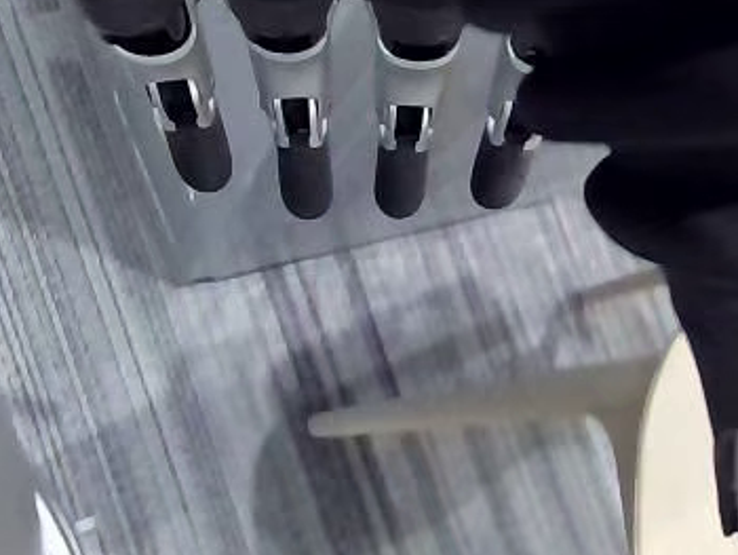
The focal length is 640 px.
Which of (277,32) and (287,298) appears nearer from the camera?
(277,32)

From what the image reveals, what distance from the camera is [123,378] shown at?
0.547 meters

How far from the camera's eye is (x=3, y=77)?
1.896ft

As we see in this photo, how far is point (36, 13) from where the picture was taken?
1.969 feet

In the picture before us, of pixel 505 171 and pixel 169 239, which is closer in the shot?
pixel 505 171

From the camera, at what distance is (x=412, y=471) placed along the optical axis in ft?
2.000

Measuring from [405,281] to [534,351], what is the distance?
16.9 cm

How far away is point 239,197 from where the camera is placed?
23.80 inches

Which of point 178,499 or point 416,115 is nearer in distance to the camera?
point 416,115

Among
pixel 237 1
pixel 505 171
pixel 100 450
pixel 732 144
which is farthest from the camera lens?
pixel 100 450

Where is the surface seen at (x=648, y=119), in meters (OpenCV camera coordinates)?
(0.025, -0.014, 0.055)

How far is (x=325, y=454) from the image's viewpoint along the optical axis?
23.07 inches

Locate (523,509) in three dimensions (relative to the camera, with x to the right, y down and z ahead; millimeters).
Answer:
(160, 240, 640)

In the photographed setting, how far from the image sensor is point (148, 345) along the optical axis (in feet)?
1.838

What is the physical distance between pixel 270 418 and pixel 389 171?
44.2 cm

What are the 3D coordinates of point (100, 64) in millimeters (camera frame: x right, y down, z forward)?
(-238, -190, 608)

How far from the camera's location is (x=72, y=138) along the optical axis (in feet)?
1.917

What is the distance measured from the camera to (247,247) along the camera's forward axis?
1.994 ft

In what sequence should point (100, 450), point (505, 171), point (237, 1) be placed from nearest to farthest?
point (237, 1) → point (505, 171) → point (100, 450)

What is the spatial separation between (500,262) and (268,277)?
263 millimetres

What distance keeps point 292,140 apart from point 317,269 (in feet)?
1.548

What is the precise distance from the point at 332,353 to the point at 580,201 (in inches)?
14.80

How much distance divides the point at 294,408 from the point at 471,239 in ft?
0.888
